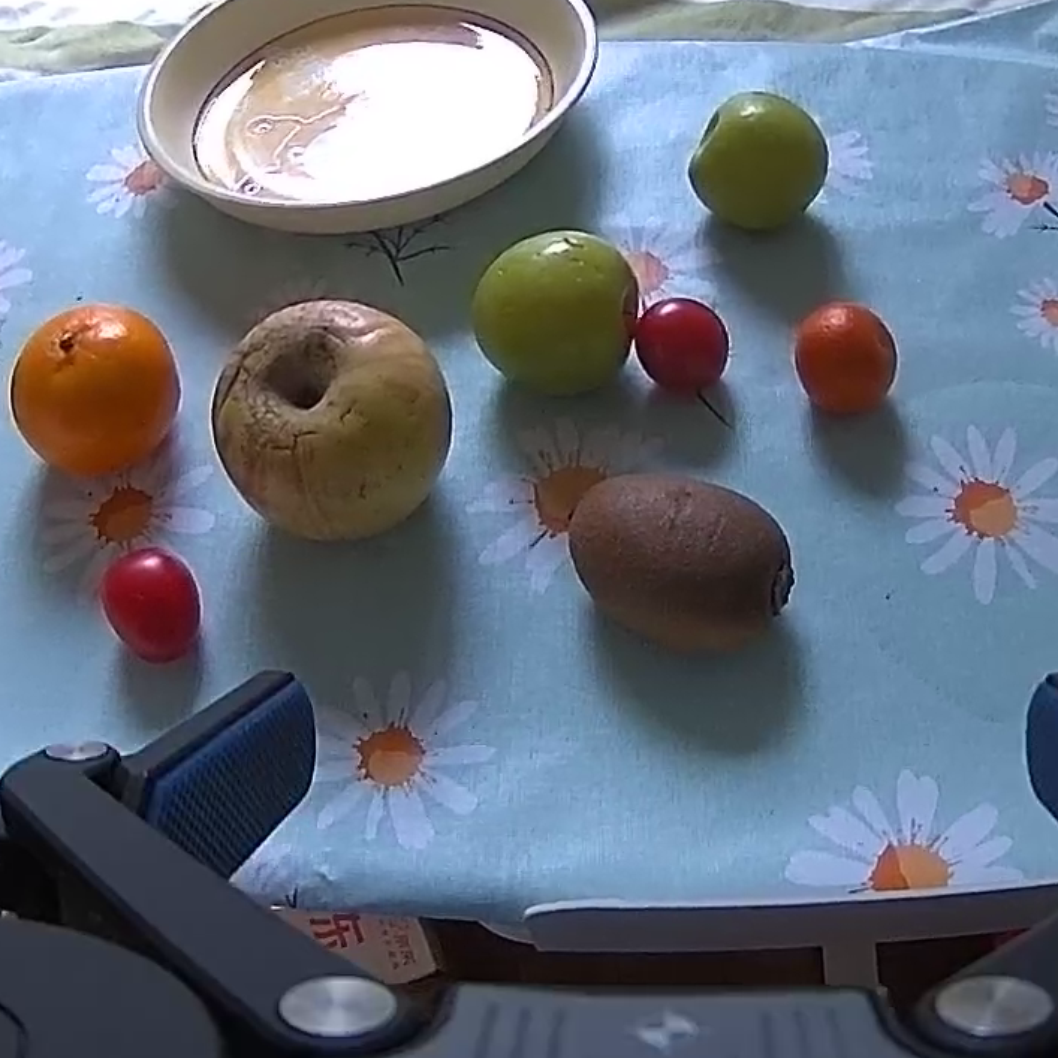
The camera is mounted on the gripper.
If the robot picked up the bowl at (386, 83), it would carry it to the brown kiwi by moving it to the right in the frame.
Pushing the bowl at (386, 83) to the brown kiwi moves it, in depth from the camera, closer
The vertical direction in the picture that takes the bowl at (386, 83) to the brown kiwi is down.
